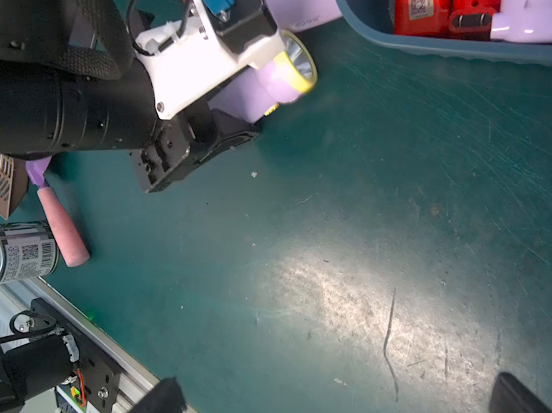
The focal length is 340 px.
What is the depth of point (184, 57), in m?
0.207
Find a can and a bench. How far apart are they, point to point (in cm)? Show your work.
Can: pixel (16, 252), depth: about 43.9 cm
Bench: pixel (419, 213), depth: about 26.0 cm
Offset across the image: about 46.9 cm
Depth offset = 43.9 - 26.0 = 17.9 cm
Distance = sqrt(offset across the image^2 + depth offset^2) = sqrt(46.9^2 + 17.9^2) = 50.2 cm
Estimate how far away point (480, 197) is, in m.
0.241
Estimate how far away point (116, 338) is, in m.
0.436
